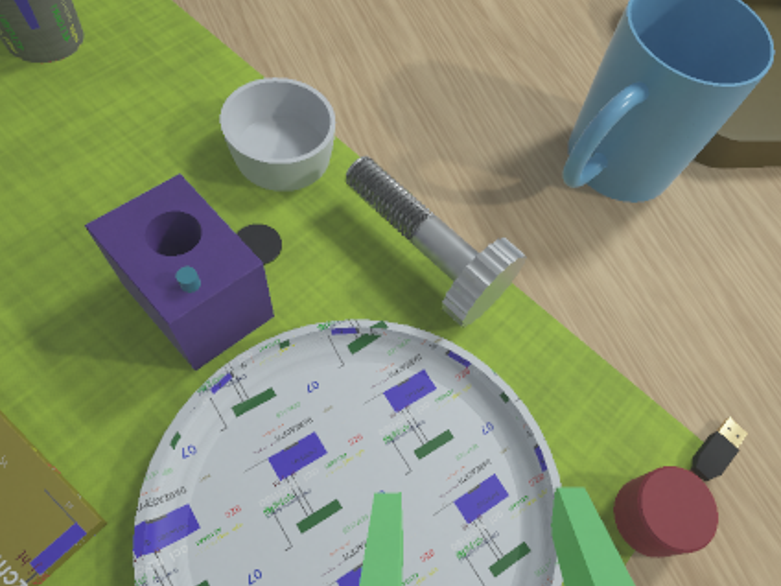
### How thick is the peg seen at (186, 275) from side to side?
About 0.3 inches

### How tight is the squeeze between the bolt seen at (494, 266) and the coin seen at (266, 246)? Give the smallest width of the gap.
About 1.8 inches

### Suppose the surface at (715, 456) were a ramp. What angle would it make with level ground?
About 1°

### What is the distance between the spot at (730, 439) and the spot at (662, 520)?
About 2.9 inches

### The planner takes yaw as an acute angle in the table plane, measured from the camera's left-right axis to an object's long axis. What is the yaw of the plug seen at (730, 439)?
About 44°

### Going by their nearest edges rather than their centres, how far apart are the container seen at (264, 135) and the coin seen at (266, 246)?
About 0.9 inches

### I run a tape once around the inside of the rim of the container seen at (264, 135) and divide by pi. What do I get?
About 2.2 inches

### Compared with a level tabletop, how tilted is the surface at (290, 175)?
About 83°

